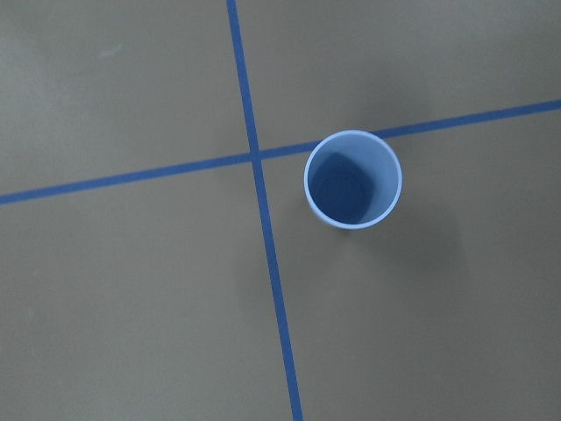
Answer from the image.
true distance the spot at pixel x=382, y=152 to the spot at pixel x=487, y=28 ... 23.6 centimetres
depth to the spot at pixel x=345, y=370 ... 42.2 centimetres
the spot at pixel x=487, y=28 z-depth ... 44.5 centimetres
